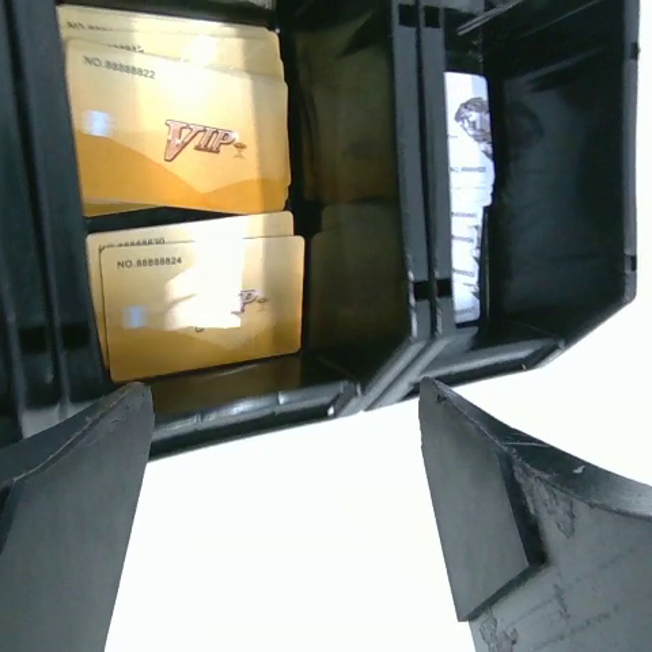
**Question:** If the items were listed from top to bottom as they appear in the image, would the tan card at (247, 55) come after the orange-yellow credit card at (228, 230)? Answer in JSON.
**Answer:** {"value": "no"}

**Question:** Scanning the photo from top to bottom, do you reach the gold VIP card at (189, 306) before the tan card at (247, 55)? Answer in JSON.
**Answer:** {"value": "no"}

**Question:** Of the two upright gridlines in a rule-of-thirds overlay, which one, left or right, is closer to the orange-yellow credit card at (228, 230)? Answer in JSON.
**Answer:** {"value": "left"}

**Question:** If the picture stays fixed, which way must the frame move to put the orange-yellow credit card at (228, 230) in the centre, left or right? Answer in JSON.
**Answer:** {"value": "left"}

